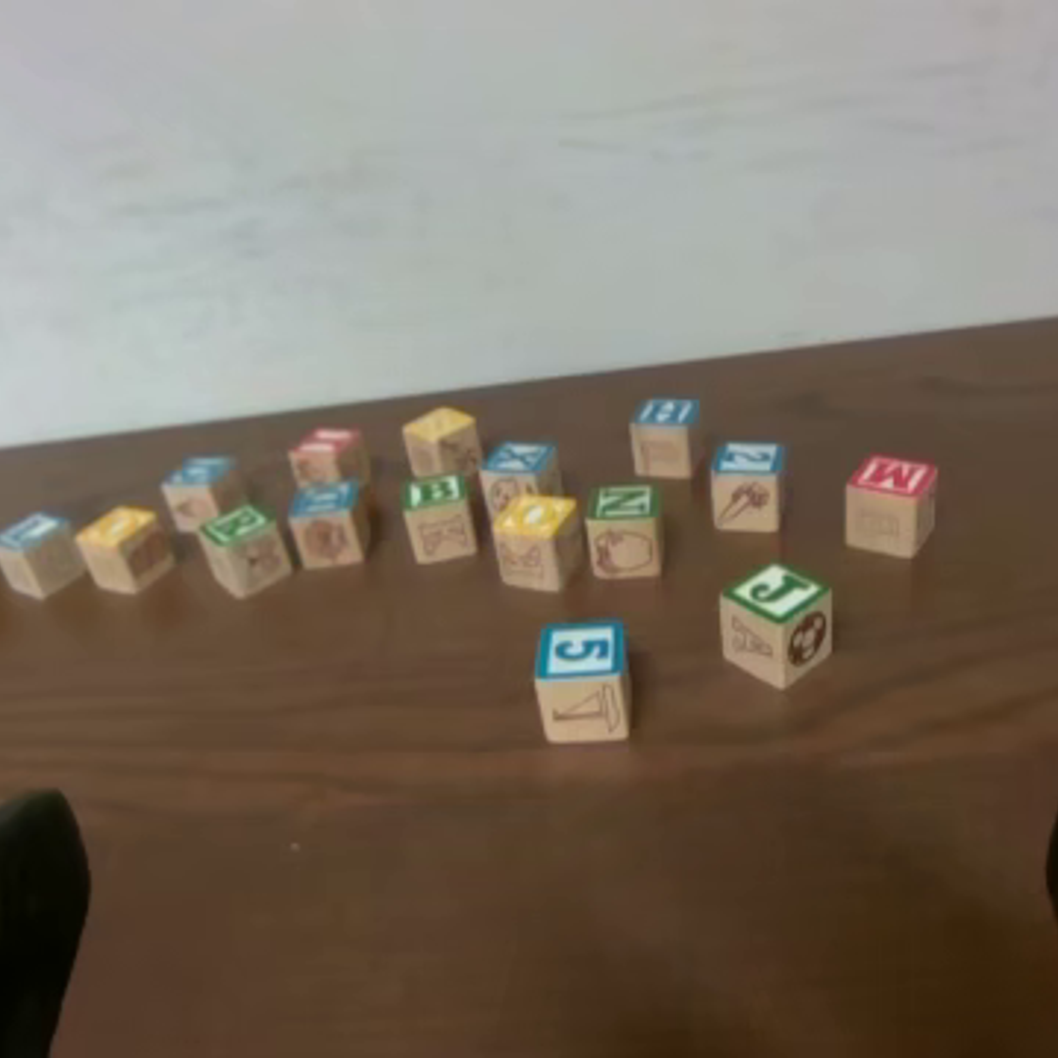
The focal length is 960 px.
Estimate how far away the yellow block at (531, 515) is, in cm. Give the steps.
Real size ≈ 3.2 cm
Edge pixels: (501, 515), (574, 515)
Apparent size = 574 - 501 = 73 px
Depth = focal length × real size / apparent size = 960 × 3.2 / 73 = 42.1 cm
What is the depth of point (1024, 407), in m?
0.493
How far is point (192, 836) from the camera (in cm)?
33.0
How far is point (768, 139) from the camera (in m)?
0.540
